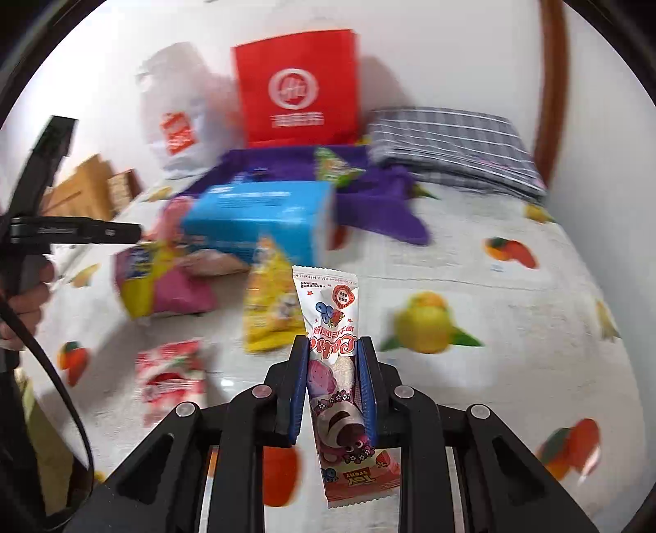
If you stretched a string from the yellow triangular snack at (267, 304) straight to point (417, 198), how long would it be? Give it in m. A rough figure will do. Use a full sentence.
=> Measured in 3D, the distance from the yellow triangular snack at (267, 304) to point (417, 198) is 0.27 meters.
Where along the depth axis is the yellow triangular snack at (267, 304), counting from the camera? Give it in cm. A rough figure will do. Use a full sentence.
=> Seen from the camera, the yellow triangular snack at (267, 304) lies at a depth of 18 centimeters.
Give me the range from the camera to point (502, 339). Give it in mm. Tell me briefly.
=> Point (502, 339) has a depth from the camera of 176 millimeters.
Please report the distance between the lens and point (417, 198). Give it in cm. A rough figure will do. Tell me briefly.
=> The range from the camera to point (417, 198) is 34 centimeters.
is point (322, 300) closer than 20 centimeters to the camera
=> yes
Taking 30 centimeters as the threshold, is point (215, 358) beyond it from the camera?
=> no
